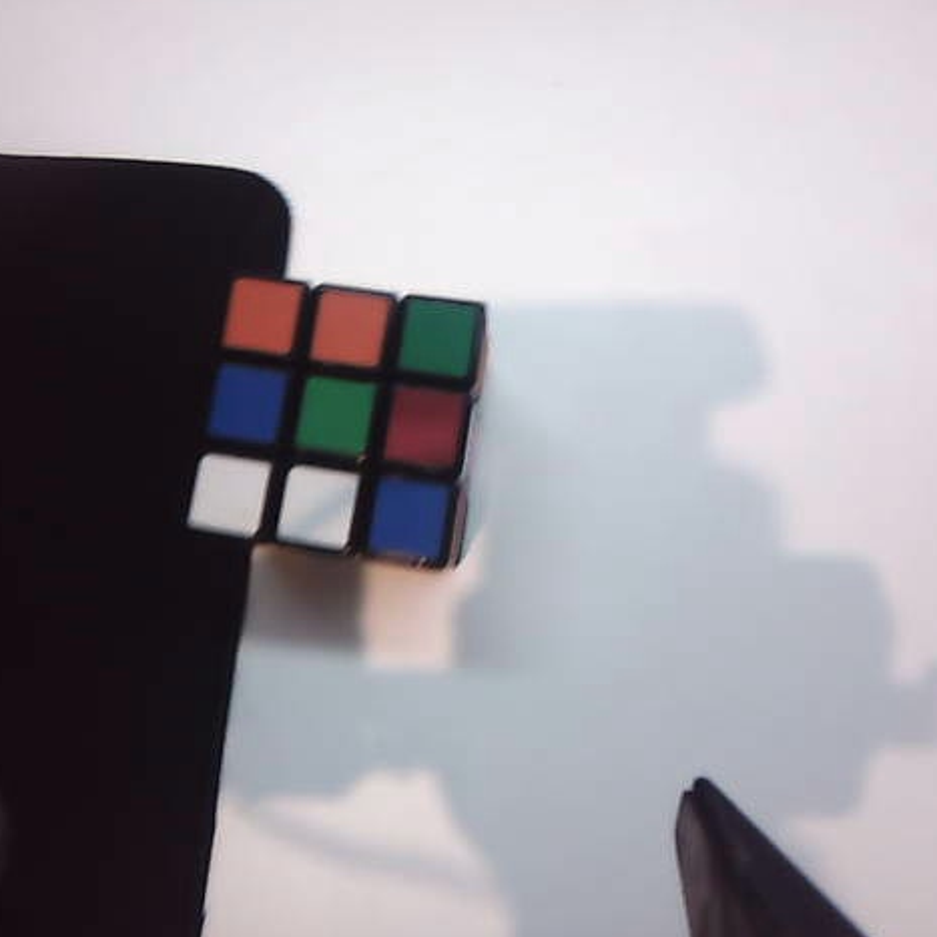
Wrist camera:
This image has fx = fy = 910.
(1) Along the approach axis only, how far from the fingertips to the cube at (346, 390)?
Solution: Roughly 108 mm.
